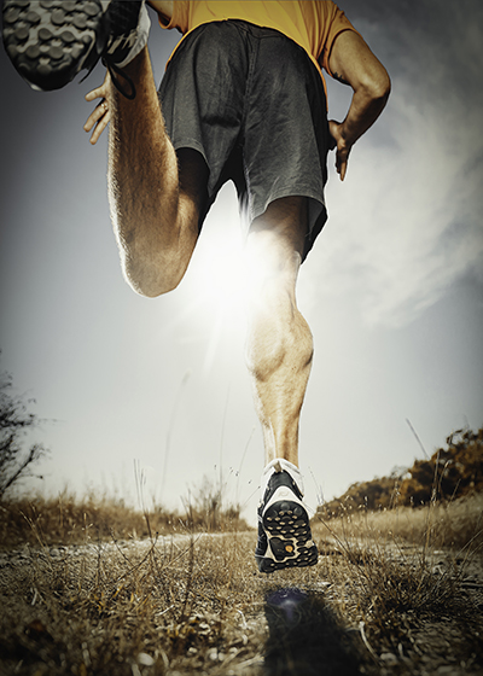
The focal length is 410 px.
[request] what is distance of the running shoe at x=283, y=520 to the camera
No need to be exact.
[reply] Approximately 0.69 m.
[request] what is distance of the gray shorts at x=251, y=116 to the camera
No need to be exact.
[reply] Approximately 1.08 m.
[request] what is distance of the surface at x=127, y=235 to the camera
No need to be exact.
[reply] Approximately 0.89 m.
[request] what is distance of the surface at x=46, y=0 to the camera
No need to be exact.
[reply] Approximately 0.60 m.
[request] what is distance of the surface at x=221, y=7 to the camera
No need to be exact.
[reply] Approximately 1.14 m.
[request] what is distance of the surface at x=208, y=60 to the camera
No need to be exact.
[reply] Approximately 1.06 m.
